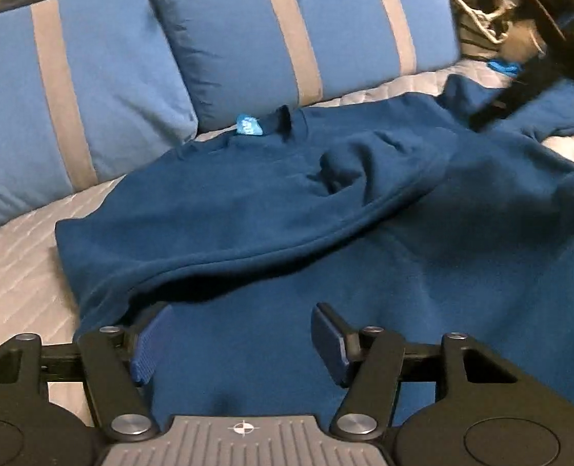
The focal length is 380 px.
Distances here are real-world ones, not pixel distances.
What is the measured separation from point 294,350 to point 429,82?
0.540 m

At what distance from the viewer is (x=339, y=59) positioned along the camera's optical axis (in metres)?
0.589

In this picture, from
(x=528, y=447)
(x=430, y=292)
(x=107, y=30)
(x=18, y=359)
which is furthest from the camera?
(x=107, y=30)

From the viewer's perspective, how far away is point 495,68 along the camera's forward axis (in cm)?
63.4

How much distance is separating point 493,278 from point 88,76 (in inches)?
20.86

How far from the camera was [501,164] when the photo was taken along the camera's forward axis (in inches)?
13.40

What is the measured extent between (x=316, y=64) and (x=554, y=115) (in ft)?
1.241

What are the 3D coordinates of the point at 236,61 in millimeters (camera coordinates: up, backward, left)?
(260, -537, 72)

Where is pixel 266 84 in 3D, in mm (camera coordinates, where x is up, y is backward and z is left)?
(230, -564, 28)

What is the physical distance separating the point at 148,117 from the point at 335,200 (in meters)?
0.321

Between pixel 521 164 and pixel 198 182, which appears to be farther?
pixel 198 182

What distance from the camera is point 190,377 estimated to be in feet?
0.677

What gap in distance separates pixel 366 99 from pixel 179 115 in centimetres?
30.0

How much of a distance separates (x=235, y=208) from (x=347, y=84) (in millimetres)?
377

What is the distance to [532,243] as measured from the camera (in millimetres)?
241

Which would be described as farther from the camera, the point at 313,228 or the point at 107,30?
the point at 107,30

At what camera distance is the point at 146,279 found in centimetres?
24.8

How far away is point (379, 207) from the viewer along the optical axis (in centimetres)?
30.7

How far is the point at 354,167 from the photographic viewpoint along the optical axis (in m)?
0.368

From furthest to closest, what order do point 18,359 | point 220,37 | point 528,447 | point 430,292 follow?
point 220,37 → point 430,292 → point 18,359 → point 528,447

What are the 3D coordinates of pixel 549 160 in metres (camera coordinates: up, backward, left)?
(0.070, -0.316, -0.268)

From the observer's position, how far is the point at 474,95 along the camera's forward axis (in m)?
0.464

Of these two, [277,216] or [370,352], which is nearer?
[370,352]
